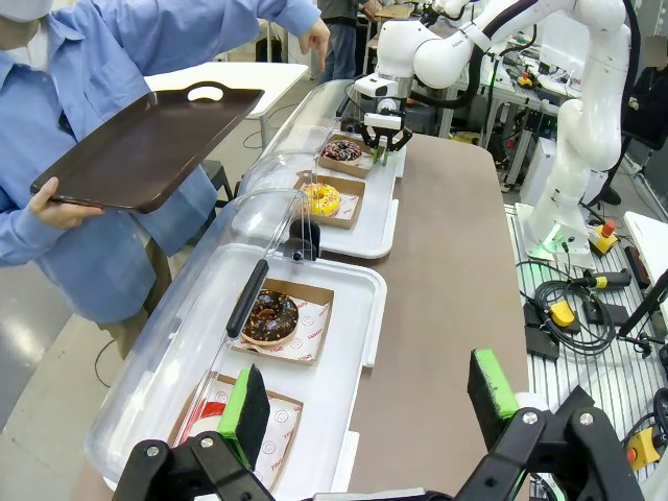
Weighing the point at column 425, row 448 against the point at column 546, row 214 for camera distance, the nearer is the point at column 425, row 448.
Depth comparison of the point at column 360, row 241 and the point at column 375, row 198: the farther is the point at column 375, row 198.
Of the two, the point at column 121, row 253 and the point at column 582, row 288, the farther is the point at column 582, row 288.
